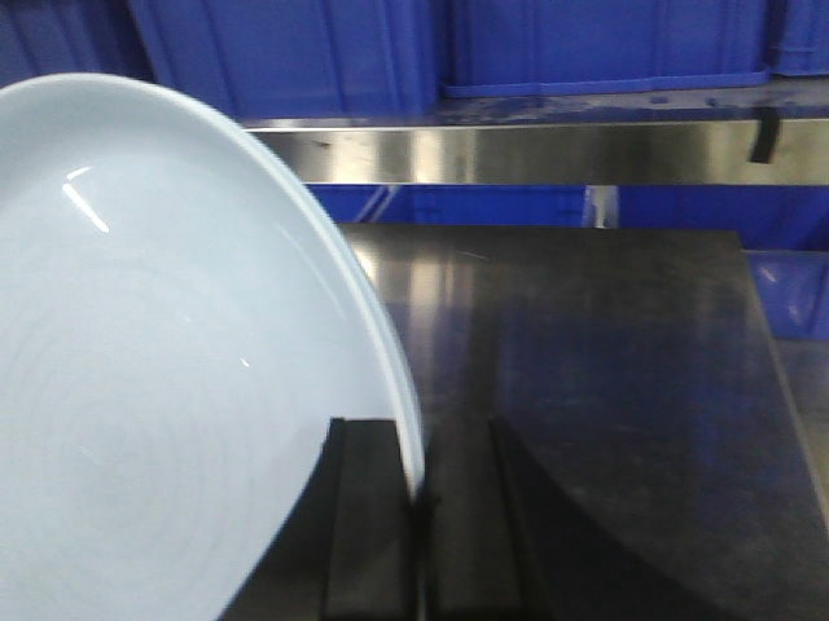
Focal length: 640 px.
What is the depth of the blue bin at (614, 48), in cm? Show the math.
Real size ≈ 32.8 cm
Edge pixels: (452, 48), (763, 48)
Size in pixels = 763 − 452 = 311 px
Depth = focal length × real size / size in pixels = 640 × 32.8 / 311 = 67.5 cm
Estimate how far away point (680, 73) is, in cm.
69.6
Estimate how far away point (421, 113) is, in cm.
68.6
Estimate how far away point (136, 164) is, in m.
0.148
